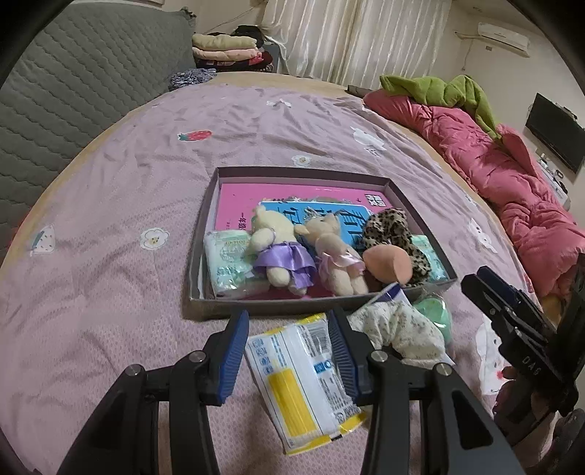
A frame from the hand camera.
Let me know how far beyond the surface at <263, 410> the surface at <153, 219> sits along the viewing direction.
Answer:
10.0 cm
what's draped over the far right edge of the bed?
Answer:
Pink and green fabric
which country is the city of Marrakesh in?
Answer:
Marrakesh is in Morocco.
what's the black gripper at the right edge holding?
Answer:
Nothing, its jaws are open
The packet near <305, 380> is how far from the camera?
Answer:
16.0 cm
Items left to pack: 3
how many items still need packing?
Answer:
There are 3 items left to pack.
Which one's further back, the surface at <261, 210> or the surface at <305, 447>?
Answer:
The surface at <261, 210>
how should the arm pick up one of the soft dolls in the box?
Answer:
Grip it gently around the body and lift straight up so it clears the box sides.
